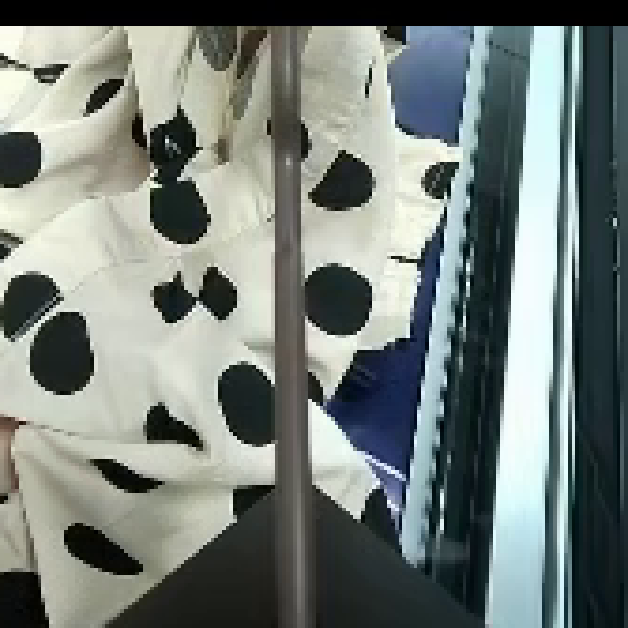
Query: Depth reading at pixel (468, 178)?
Result: roughly 547 mm
Query: What's the range from the camera to pixel (453, 204)?
Result: roughly 529 mm
Query: Camera distance of pixel (389, 359)?
Result: roughly 441 mm
Query: Find the depth of pixel (430, 543).
Result: roughly 387 mm
